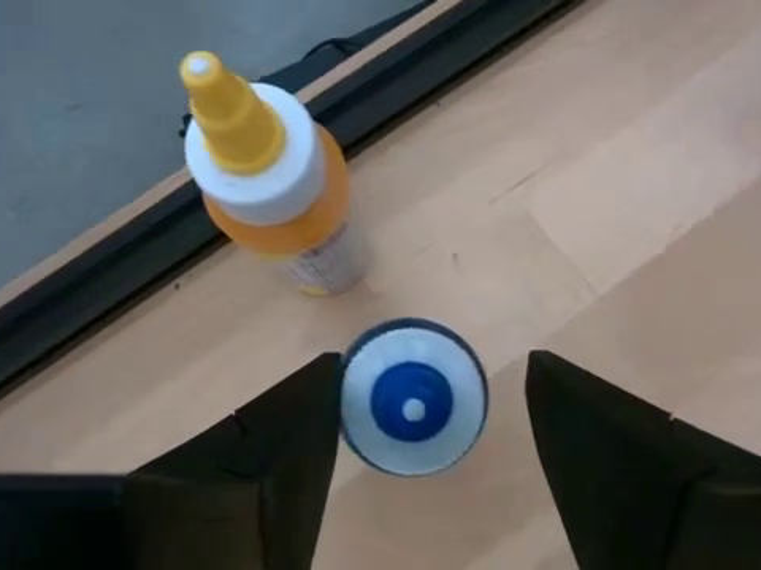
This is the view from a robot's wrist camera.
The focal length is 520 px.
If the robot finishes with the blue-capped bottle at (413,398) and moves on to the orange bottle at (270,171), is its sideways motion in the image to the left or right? left
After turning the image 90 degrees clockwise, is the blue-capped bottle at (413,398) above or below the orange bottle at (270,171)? below
